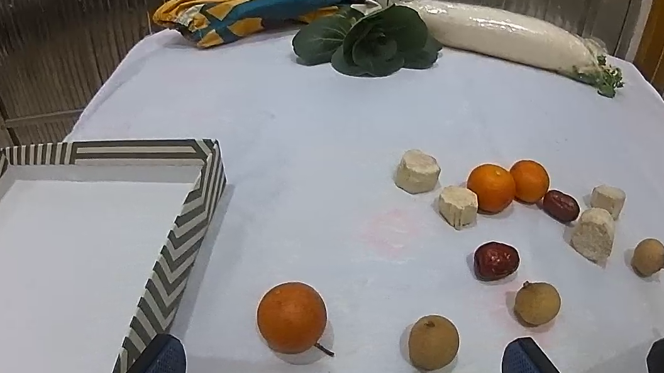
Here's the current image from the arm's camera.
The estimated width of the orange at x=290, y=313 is 0.031 m.
